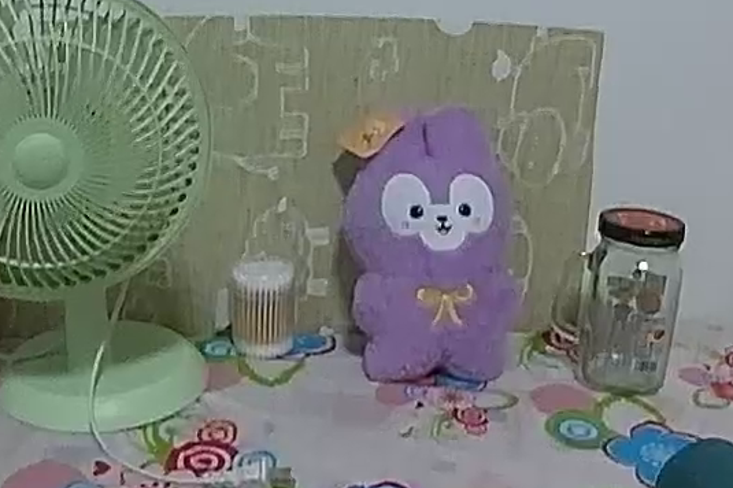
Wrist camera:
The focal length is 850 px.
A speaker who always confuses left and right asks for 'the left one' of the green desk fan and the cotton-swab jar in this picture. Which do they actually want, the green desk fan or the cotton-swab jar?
the cotton-swab jar
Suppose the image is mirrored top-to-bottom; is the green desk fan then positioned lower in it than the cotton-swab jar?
yes
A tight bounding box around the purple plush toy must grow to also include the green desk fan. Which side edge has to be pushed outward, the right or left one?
left
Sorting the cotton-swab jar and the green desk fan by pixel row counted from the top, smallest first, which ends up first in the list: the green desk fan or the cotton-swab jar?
the green desk fan
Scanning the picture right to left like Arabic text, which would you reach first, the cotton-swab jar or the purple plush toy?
the purple plush toy
